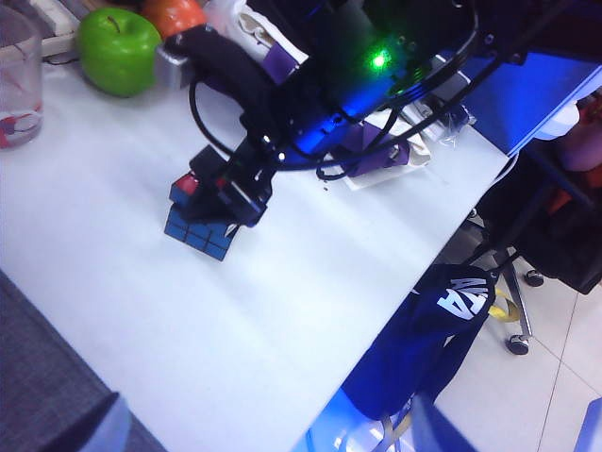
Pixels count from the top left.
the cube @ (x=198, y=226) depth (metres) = 0.37
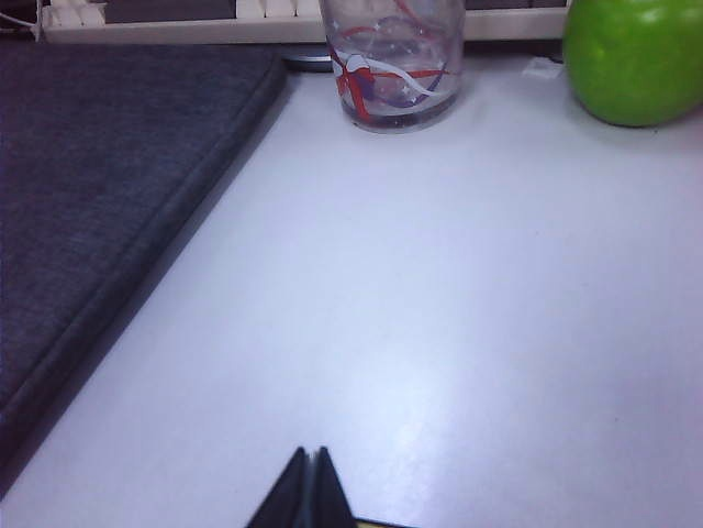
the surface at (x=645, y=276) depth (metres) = 0.20
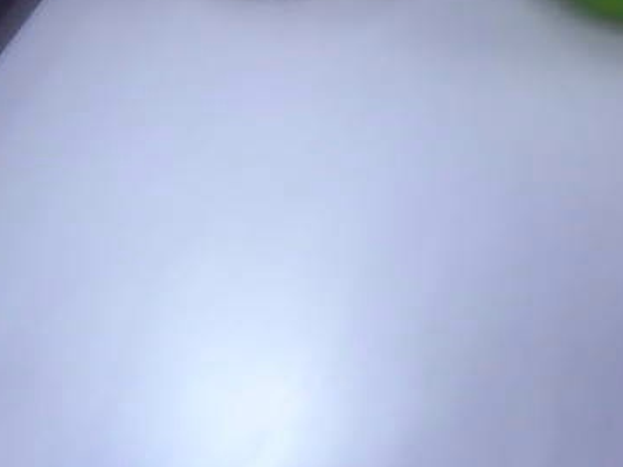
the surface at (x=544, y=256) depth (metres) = 0.22
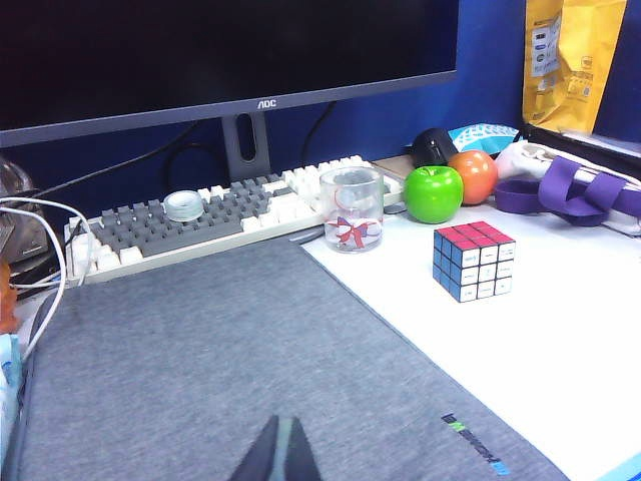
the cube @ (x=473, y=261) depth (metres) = 0.43
